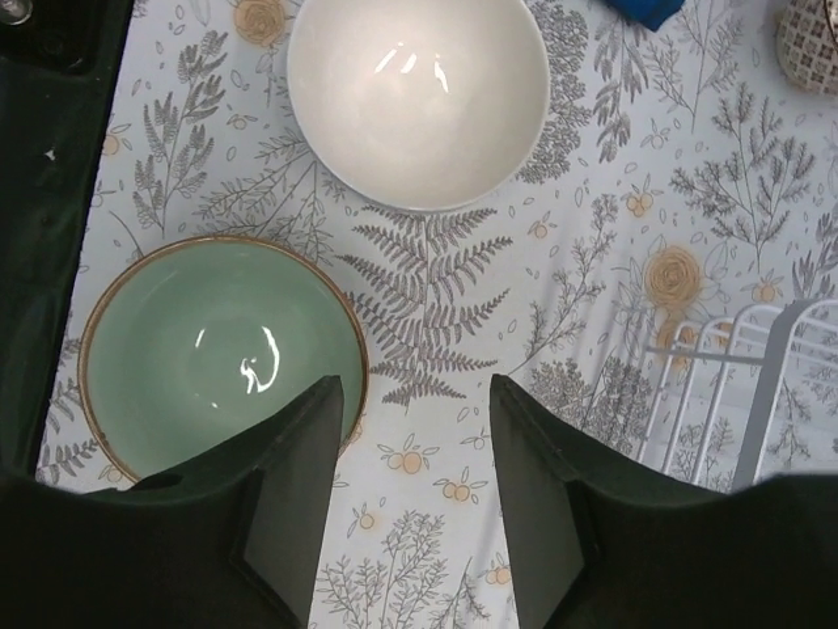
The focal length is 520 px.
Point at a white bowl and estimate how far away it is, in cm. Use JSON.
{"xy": [417, 98], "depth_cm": 28.3}
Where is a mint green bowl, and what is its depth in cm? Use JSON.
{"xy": [216, 353], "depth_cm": 26.9}
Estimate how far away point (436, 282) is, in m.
0.30
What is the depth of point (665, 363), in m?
0.33
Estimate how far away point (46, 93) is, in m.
0.26
